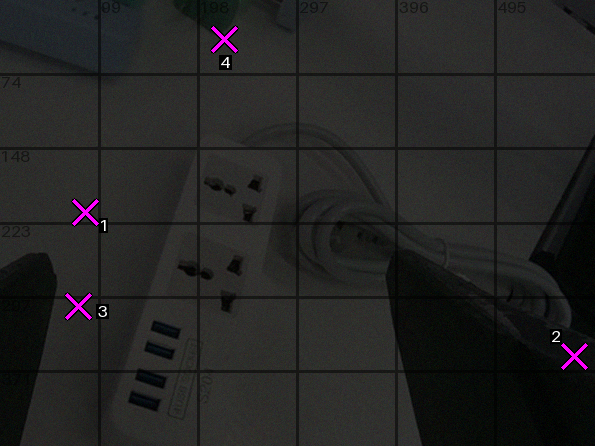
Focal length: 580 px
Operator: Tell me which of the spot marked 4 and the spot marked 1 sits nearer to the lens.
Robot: spot marked 1
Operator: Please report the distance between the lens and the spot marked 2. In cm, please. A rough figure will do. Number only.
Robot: 9
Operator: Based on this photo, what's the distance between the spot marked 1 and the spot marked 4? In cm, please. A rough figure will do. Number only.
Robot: 17
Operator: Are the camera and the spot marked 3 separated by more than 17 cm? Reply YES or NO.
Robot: YES
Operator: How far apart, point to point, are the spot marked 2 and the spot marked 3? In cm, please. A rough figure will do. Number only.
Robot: 23
